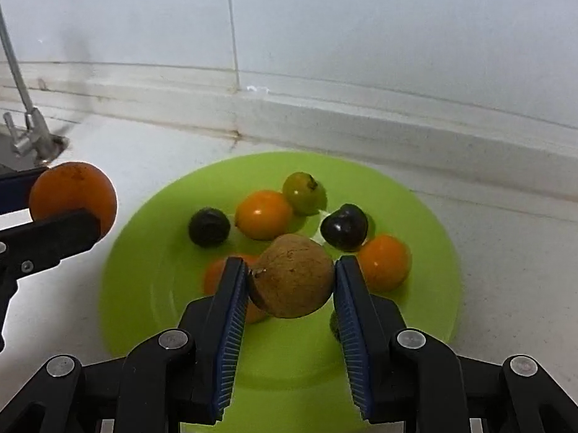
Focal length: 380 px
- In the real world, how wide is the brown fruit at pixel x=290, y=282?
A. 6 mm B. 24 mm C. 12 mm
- B.
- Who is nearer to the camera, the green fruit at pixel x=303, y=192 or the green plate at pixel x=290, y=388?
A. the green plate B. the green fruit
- A.
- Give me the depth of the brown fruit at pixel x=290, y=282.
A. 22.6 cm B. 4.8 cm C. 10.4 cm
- C.
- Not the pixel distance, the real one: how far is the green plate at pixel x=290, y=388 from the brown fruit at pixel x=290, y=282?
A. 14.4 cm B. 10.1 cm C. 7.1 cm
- B.
